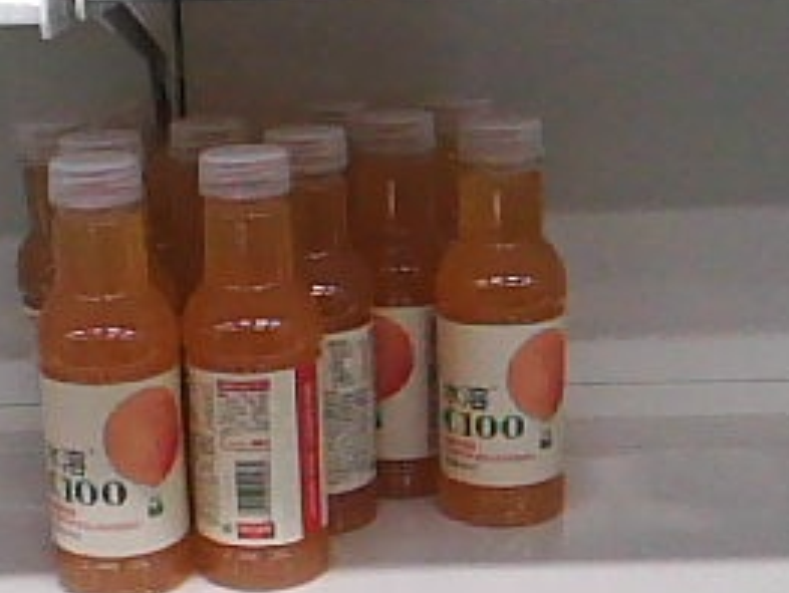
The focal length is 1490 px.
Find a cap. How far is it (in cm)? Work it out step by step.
Pixel: (82, 182)
Endpoints: (49, 180), (140, 180)
Size in the image = 140 − 49 = 91 px
Physical size ≈ 3.8 cm
Distance = focal length × physical size ÷ size in the image = 1490 × 3.8 ÷ 91 = 62.2 cm
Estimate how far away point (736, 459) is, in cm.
81.0
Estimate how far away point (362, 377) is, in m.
0.711
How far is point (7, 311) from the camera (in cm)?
87.6
